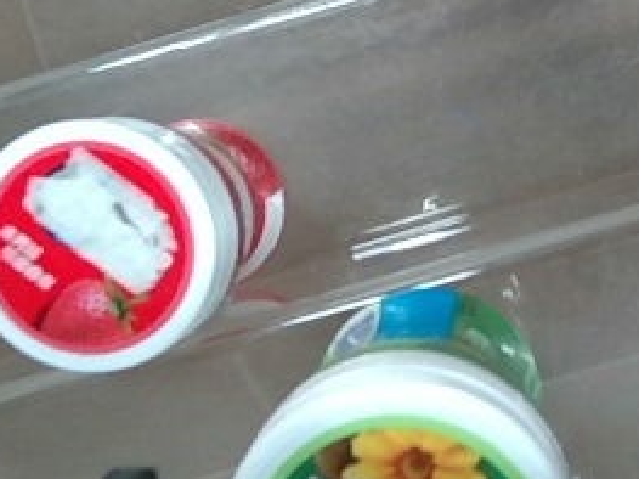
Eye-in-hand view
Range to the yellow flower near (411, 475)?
That's 14.0 cm.

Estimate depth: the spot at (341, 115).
Roughly 36.6 cm from the viewpoint.

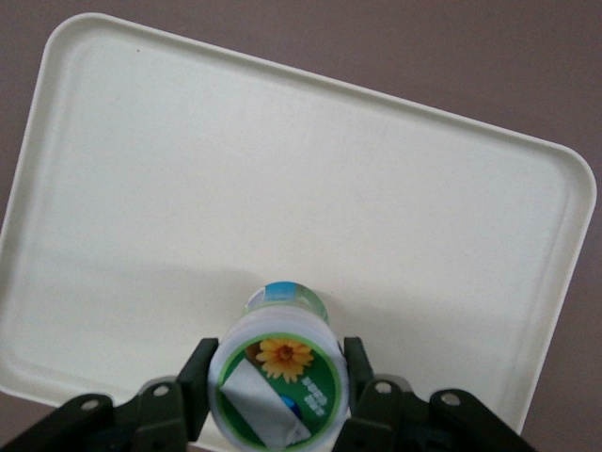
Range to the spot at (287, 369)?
That's 13.2 cm.

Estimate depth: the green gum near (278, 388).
Roughly 13.2 cm from the viewpoint.

